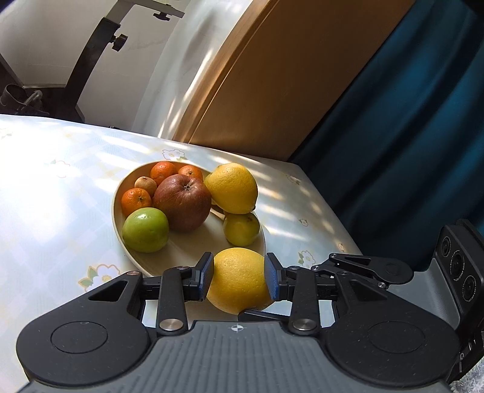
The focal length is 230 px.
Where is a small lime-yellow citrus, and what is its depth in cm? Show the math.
Pixel: (242, 228)
Endpoints: (223, 230), (260, 229)
Span in pixels = √((260 - 223)² + (230 - 229)²) = 37 px
Real span ≈ 4.6 cm
Depth = focal length · real span / span in pixels = 230 · 4.6 / 37 = 28.6 cm
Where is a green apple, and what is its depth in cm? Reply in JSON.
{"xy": [145, 230], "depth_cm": 20.0}
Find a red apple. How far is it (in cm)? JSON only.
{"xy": [183, 206], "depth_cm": 23.3}
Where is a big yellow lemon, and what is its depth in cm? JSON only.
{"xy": [239, 280], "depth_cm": 15.1}
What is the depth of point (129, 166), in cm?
29.5
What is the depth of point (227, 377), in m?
0.042
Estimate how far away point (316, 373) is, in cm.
4.1
